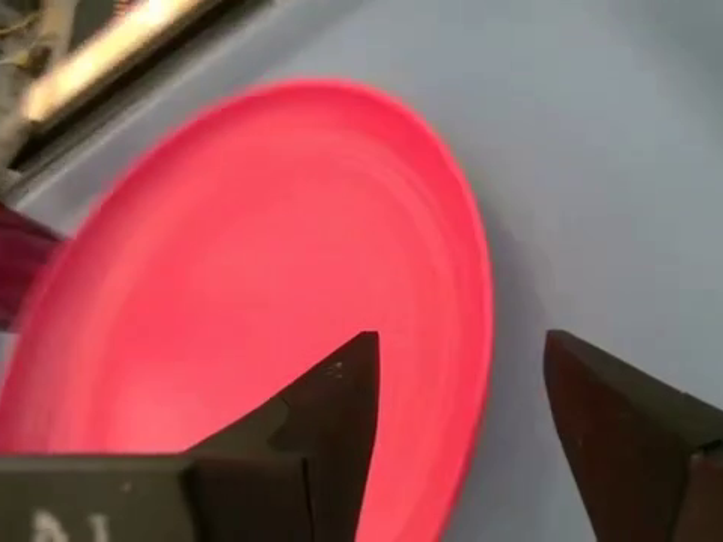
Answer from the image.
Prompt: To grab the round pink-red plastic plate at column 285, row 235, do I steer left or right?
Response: Left.

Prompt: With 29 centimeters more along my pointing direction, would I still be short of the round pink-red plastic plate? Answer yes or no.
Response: No.

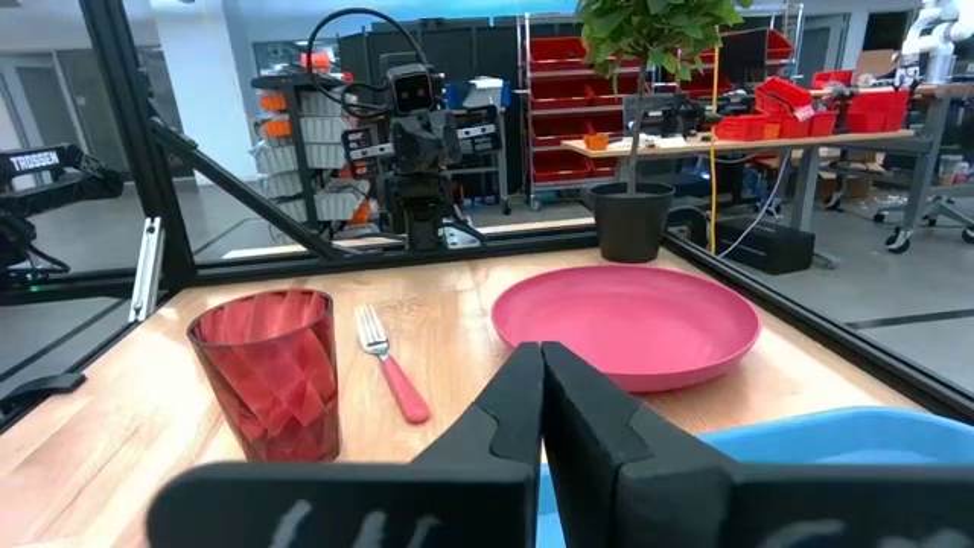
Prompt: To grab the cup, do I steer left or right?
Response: Left.

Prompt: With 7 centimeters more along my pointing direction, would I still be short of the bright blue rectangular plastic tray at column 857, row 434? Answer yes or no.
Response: Yes.

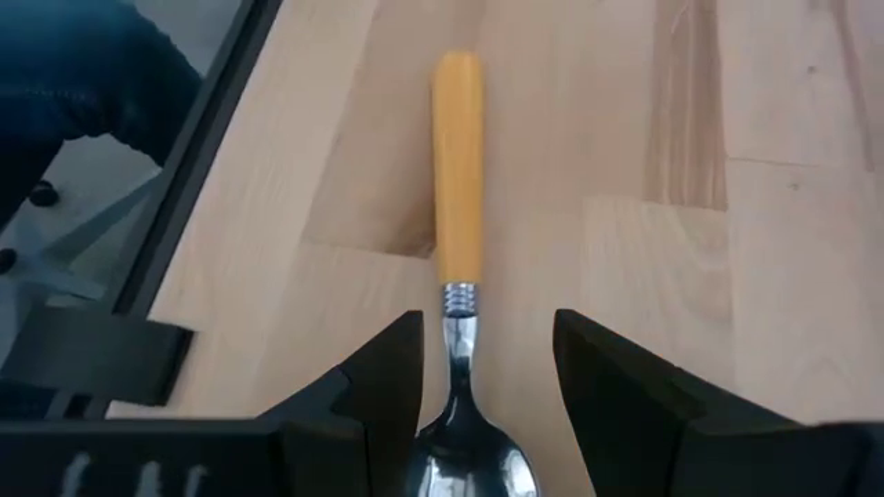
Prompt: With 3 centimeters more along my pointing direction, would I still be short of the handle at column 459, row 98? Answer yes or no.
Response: Yes.

